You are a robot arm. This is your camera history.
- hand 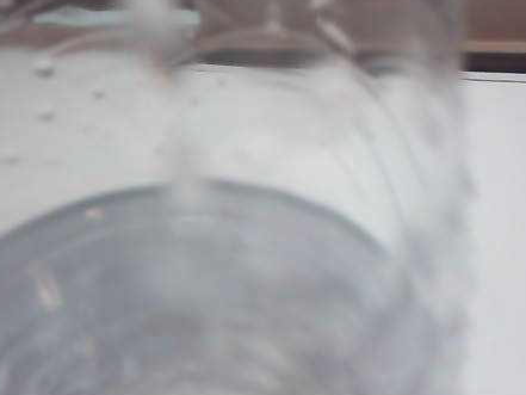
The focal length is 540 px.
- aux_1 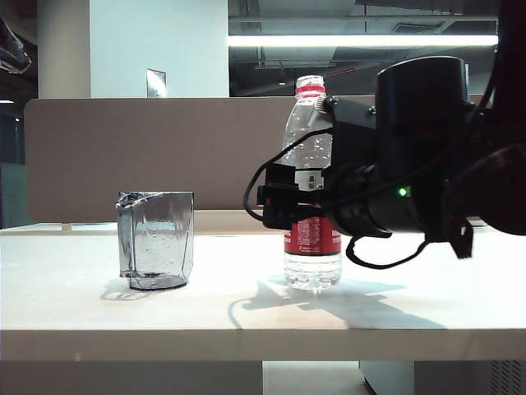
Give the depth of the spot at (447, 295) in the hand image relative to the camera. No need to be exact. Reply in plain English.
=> The spot at (447, 295) in the hand image sits about 0.24 m away.
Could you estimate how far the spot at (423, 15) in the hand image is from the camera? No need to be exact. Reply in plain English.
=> Somewhere near 0.53 m.
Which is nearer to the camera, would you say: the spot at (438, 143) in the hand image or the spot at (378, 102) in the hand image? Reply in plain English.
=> The spot at (438, 143) in the hand image is the nearer one.
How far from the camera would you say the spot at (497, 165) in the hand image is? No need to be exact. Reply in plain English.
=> 0.33 m or so.
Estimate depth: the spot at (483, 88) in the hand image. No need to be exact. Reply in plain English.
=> 0.43 m, roughly.
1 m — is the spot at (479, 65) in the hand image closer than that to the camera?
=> yes
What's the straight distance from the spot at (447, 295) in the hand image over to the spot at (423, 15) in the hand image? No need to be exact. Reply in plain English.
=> Close to 0.37 m.
